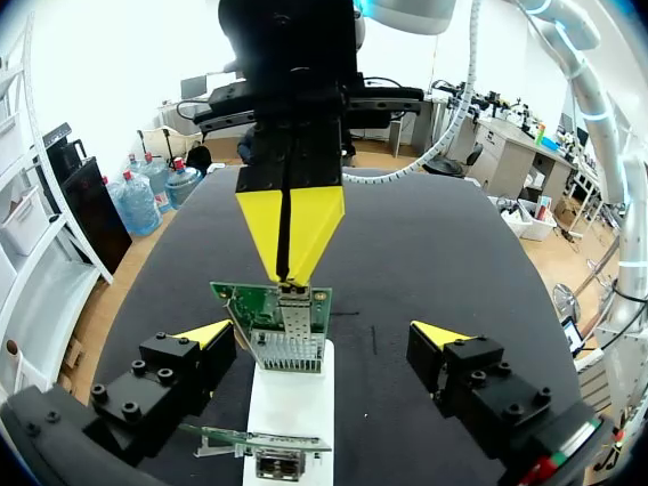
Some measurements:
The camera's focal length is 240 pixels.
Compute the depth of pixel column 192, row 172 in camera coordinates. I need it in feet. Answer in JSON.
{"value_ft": 4.3}
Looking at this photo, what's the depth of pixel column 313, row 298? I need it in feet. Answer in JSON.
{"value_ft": 0.4}
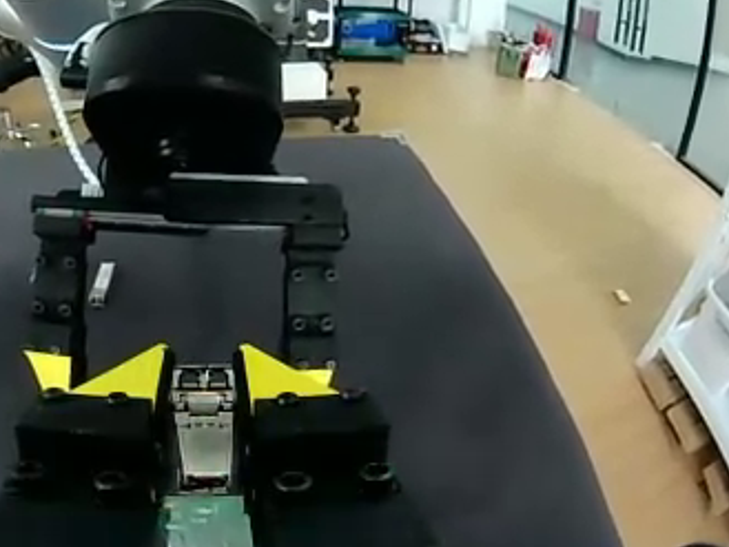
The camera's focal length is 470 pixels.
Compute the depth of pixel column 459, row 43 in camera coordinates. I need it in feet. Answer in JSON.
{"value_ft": 13.1}
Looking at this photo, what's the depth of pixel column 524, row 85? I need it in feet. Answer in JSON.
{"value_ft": 11.4}
